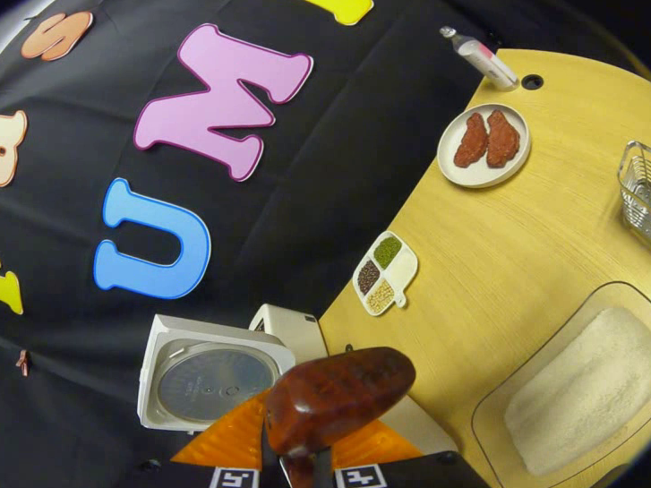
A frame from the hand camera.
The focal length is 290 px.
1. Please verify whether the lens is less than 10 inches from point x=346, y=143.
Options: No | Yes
No
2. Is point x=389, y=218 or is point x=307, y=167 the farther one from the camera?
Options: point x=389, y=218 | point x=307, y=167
point x=389, y=218
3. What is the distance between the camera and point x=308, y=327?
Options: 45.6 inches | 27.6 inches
27.6 inches
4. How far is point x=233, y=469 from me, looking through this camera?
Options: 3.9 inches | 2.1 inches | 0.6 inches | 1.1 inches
2.1 inches
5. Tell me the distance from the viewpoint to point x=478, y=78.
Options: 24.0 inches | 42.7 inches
24.0 inches
